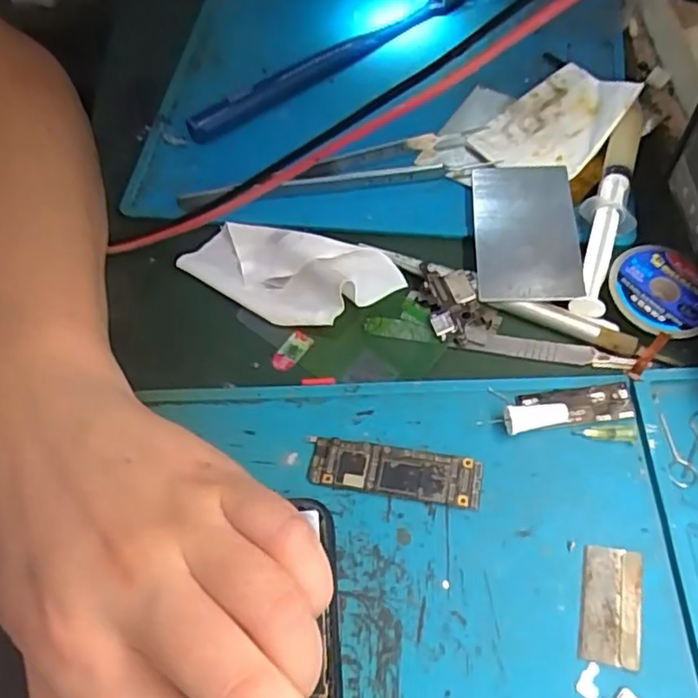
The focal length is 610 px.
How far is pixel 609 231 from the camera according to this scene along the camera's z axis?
27.0cm

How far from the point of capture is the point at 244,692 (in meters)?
0.14

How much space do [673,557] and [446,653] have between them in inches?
3.35

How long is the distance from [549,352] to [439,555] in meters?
0.10

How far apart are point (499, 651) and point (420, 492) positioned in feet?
0.20

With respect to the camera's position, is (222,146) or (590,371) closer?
(590,371)

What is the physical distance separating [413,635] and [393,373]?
10.3cm

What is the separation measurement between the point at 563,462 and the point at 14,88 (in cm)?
28.0

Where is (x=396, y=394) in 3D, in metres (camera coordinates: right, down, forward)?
(0.020, 0.019, 0.247)

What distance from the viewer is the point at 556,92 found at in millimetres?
314

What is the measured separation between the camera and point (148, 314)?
0.28 m

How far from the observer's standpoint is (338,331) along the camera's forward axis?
265 mm

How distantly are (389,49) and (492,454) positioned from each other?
0.24 metres

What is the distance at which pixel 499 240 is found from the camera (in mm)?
352

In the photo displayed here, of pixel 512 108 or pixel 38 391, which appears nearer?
pixel 38 391

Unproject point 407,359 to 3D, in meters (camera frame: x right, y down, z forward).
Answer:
(0.025, 0.005, 0.257)

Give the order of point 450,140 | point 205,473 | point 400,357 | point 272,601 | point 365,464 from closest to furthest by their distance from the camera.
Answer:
point 272,601
point 205,473
point 365,464
point 400,357
point 450,140

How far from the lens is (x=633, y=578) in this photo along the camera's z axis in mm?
199

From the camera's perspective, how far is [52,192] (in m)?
0.25

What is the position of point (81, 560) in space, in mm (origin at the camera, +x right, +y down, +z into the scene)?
(-73, 58, 165)

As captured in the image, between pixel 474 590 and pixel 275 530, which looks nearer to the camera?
pixel 275 530

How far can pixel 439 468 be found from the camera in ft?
0.73

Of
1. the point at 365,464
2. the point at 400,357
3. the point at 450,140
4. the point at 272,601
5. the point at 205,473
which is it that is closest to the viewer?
the point at 272,601
